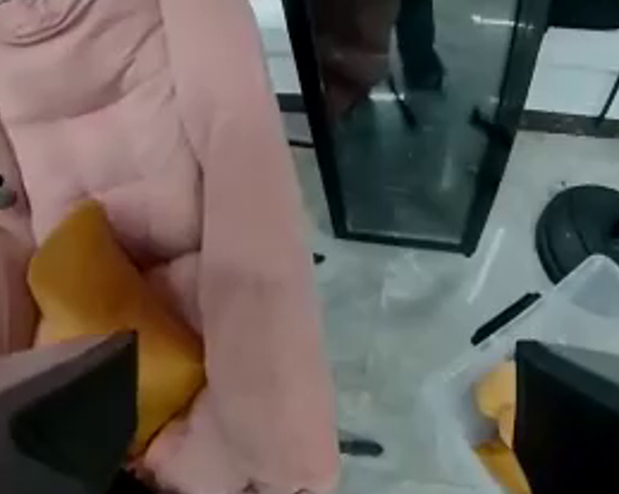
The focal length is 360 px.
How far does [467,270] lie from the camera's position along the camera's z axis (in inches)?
35.80

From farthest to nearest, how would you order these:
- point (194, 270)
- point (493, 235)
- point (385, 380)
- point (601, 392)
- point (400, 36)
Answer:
1. point (493, 235)
2. point (385, 380)
3. point (194, 270)
4. point (400, 36)
5. point (601, 392)

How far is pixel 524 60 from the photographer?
42.6 cm

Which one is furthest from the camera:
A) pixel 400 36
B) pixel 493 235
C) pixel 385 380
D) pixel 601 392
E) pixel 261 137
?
pixel 493 235

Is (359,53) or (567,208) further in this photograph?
(567,208)

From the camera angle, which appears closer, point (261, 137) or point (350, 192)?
point (261, 137)

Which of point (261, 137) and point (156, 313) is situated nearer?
point (261, 137)

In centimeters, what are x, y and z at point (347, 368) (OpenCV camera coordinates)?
(8.8, 28.8, 84.6)

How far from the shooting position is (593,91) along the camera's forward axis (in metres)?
0.885

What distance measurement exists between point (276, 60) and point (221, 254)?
3.466ft

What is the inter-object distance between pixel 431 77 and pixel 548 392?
53.8cm

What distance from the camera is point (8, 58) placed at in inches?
16.74

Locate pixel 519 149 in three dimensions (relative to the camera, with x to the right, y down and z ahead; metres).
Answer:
(0.704, -0.304, 1.064)

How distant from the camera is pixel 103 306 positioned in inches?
18.22

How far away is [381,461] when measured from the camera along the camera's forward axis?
2.398 feet

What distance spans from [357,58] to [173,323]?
0.479 m

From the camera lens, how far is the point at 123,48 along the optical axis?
17.75 inches

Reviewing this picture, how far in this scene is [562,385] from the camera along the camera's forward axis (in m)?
0.080

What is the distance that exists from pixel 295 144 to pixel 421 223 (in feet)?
1.850

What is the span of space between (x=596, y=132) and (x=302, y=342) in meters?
1.294

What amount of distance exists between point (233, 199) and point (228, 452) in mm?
279

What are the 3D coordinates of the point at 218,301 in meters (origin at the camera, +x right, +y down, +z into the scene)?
(-0.089, 0.056, 0.356)

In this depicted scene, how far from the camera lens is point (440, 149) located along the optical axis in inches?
25.17
